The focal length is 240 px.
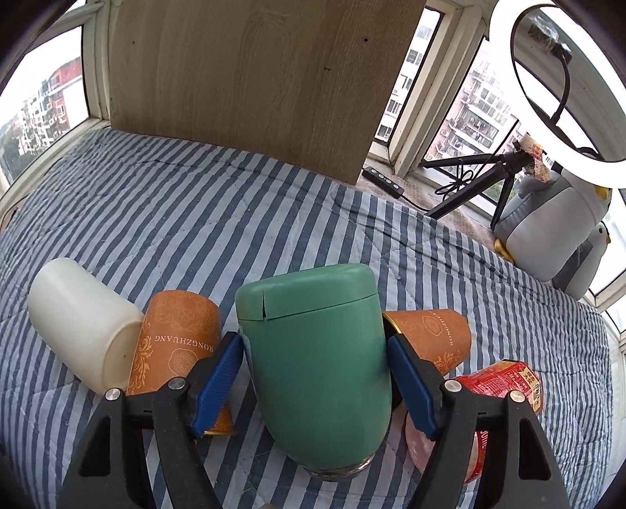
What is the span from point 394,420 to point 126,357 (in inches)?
8.01

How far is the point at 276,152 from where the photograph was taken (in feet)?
1.042

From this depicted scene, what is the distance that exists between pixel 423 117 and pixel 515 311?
0.316 m

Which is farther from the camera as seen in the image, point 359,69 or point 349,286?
point 359,69

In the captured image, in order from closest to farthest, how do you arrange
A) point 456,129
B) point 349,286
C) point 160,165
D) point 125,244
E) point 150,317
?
point 349,286, point 150,317, point 125,244, point 160,165, point 456,129

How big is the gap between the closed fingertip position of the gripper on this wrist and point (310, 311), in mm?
43

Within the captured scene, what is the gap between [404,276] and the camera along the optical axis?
0.244 metres

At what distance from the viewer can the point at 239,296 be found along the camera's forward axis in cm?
10.5

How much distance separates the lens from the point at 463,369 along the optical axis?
0.644 ft

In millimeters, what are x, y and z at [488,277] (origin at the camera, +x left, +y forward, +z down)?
(-243, 274, 7)

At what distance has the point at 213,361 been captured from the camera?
0.087m

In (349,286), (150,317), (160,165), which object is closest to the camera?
(349,286)

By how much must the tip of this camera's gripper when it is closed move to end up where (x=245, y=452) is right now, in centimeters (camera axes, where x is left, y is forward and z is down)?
(5.0, 0.2, 9.1)

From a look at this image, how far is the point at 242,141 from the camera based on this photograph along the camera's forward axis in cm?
31.5

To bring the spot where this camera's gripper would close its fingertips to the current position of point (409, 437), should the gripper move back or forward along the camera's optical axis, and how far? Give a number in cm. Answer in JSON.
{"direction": "forward", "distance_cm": 2.0}

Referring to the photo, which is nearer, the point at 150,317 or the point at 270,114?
the point at 150,317

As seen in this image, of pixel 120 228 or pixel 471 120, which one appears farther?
pixel 471 120

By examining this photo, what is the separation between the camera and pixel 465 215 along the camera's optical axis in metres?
0.357

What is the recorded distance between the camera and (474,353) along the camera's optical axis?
8.18 inches

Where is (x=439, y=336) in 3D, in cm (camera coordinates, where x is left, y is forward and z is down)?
(-8.3, 14.1, 4.3)

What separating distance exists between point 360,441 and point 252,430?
0.292 ft

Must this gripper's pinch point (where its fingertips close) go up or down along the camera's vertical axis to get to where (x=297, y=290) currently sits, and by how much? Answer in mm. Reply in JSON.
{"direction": "up", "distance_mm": 29}

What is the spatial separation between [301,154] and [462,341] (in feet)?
0.986

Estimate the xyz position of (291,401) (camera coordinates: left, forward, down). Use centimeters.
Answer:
(1.0, 9.4, 5.6)

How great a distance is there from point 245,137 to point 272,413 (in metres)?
0.348

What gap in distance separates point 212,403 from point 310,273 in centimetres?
6.3

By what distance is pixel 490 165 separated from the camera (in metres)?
0.260
